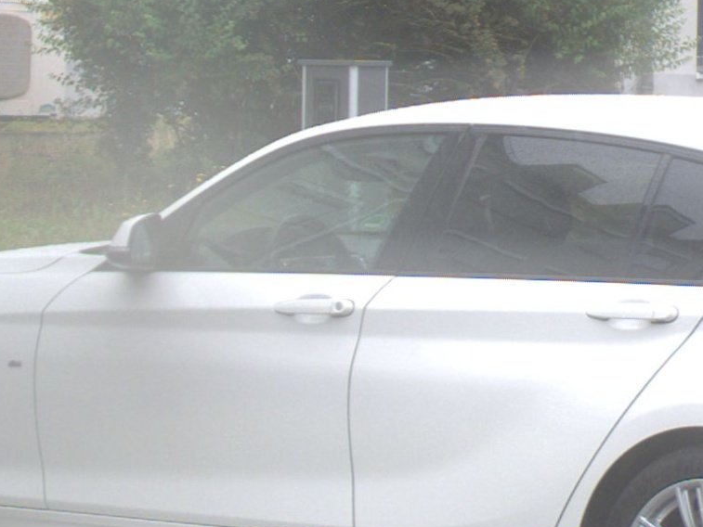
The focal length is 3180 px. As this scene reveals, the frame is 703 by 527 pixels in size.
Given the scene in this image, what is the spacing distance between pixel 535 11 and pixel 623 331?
27.4 ft

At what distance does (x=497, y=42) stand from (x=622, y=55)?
1.06 meters

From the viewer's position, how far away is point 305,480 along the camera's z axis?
820cm

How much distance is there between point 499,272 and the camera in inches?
310

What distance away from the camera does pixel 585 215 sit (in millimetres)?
7755

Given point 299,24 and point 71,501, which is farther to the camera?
point 299,24

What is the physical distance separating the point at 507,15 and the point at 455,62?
1.27 feet

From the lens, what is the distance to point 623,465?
761cm

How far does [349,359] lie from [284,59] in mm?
7486

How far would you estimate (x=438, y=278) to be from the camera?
8.06 m

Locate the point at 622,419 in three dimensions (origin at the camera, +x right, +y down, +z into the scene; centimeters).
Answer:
(65, 37, 763)

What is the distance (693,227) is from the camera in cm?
752

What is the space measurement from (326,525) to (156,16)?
7.43 metres

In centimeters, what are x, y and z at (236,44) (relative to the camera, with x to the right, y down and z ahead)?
(-55, -104, 1522)

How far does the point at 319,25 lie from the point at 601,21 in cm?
156

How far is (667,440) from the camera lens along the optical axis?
7535mm

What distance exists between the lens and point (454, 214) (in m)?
7.86

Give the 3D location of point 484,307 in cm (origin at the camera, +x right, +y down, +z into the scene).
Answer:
(33, 11, 789)

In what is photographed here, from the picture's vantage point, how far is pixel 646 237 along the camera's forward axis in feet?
25.1
